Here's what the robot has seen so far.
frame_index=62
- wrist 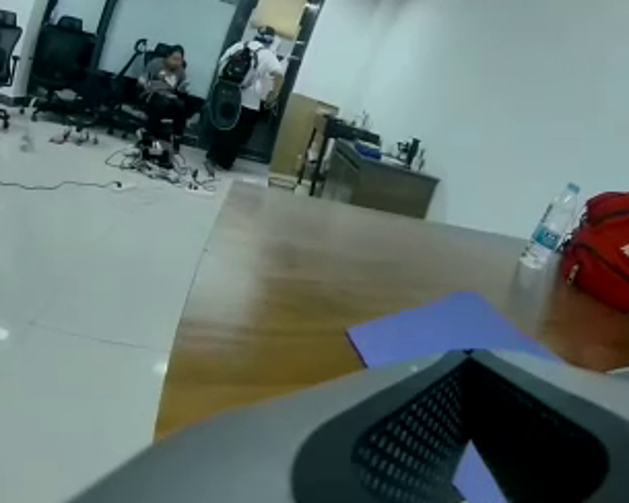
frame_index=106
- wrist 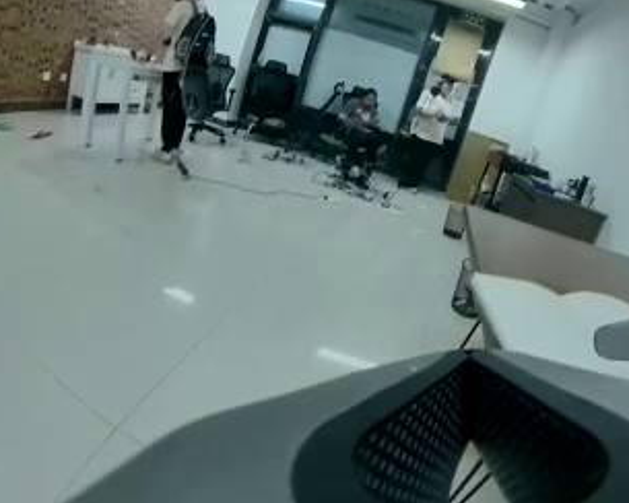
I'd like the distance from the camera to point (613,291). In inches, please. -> 14.7 in or so.
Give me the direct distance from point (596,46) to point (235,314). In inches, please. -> Around 130.9 in, point to point.
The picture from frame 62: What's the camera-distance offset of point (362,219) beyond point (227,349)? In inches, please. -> By about 14.3 in.
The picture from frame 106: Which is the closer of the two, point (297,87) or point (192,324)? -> I'd say point (192,324).
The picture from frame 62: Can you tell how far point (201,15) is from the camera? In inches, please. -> It's roughly 129.0 in from the lens.
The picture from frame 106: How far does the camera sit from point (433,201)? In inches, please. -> Estimated at 135.8 in.
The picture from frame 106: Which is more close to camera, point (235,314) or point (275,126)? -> Point (235,314) is nearer.
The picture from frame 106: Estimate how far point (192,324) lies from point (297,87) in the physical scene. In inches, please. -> I'd say 153.6 in.
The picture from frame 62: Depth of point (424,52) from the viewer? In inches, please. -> I'd say 78.8 in.
